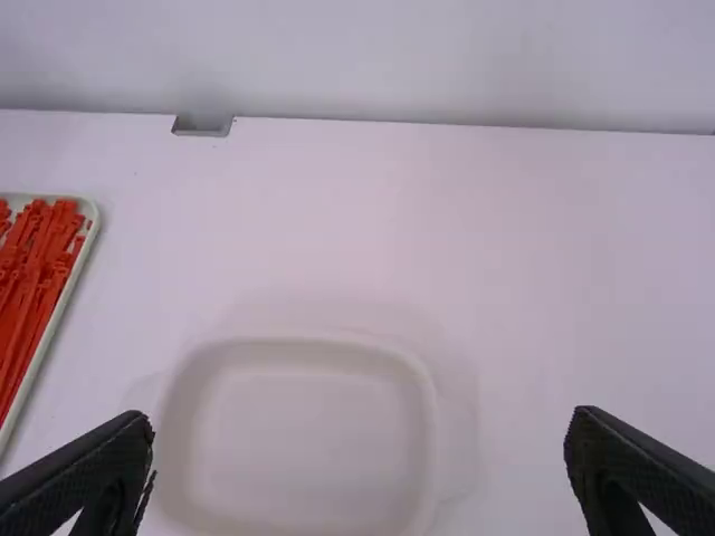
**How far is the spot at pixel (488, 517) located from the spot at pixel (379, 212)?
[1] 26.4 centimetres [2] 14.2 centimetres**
1

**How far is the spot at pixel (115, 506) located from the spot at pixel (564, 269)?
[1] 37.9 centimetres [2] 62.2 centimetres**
1

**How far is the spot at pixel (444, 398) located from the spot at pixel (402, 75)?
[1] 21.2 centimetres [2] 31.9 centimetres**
2

